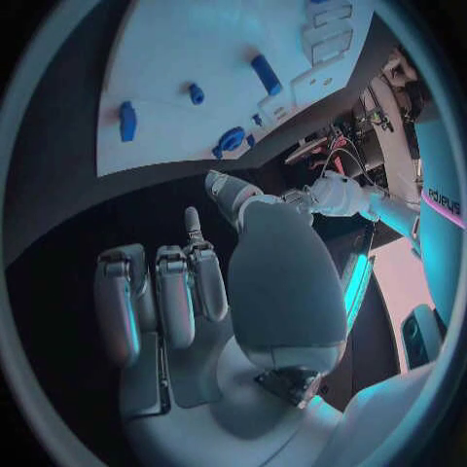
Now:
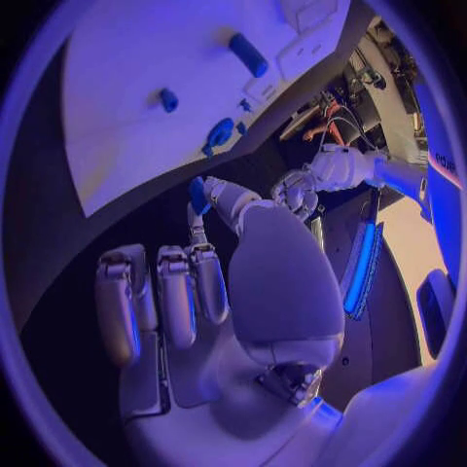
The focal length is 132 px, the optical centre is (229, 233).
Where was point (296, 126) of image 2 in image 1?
[302, 154]
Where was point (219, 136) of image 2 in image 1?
[230, 142]
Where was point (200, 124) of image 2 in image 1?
[216, 125]
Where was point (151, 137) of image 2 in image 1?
[173, 123]
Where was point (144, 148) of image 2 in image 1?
[165, 130]
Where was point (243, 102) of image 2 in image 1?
[256, 116]
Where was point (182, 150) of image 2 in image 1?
[195, 144]
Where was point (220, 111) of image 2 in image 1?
[234, 118]
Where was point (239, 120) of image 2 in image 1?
[250, 132]
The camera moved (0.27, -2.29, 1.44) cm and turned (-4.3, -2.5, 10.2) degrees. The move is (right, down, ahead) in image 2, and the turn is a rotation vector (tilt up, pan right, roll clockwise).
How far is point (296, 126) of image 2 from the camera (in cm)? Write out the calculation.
Same point in image 1: (302, 154)
Lens distortion: too large to triangulate
Estimated depth ≈ 127.0 cm
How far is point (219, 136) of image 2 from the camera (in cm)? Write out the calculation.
Same point in image 1: (230, 142)
Lens distortion: too large to triangulate
Estimated depth ≈ 22.8 cm
